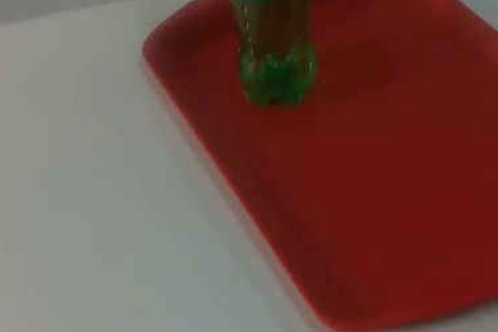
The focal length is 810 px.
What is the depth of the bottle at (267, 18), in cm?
57.4
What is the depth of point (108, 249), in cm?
54.3
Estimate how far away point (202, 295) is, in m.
0.51
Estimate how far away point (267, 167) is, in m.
0.58
